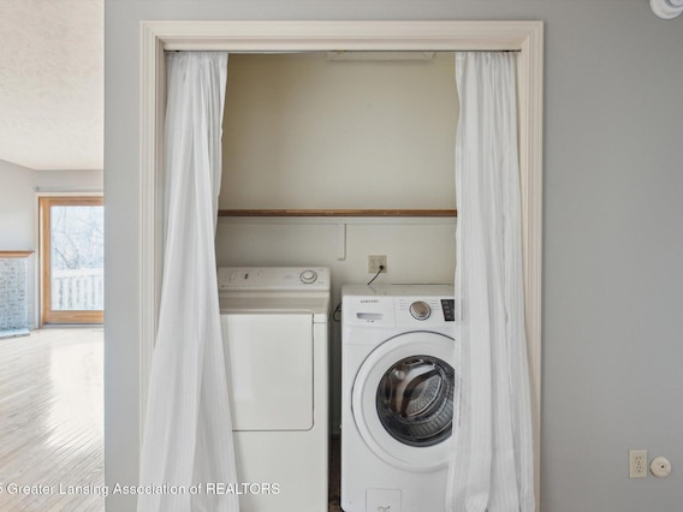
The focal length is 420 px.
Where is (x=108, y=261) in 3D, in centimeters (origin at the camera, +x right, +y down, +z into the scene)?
(-95, 2, 175)

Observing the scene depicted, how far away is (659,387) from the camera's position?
172 cm

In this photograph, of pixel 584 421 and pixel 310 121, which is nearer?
pixel 584 421

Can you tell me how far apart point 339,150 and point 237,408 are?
5.18ft

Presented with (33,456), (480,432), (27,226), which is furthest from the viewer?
(27,226)

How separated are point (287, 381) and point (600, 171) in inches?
62.5

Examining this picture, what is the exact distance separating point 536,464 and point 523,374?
1.23ft

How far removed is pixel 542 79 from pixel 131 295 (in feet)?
6.24

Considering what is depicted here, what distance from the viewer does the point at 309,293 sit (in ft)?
7.69

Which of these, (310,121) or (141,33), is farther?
(310,121)

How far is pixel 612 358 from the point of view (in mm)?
1724

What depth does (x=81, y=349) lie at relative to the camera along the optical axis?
519cm

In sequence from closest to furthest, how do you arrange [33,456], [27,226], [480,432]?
[480,432] < [33,456] < [27,226]

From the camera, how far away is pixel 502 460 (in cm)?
170

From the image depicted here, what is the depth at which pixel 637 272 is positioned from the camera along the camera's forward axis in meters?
1.72

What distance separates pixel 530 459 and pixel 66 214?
7.26 m

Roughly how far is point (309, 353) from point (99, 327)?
20.2 feet

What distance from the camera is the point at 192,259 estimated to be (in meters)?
1.76

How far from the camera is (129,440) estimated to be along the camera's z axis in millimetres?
1738

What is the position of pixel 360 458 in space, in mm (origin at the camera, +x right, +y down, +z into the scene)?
(82, 878, 1815)

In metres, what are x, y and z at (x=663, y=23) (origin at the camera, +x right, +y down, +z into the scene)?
(1.33, -0.96, 1.69)

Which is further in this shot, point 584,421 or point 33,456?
point 33,456

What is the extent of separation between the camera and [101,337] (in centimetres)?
596
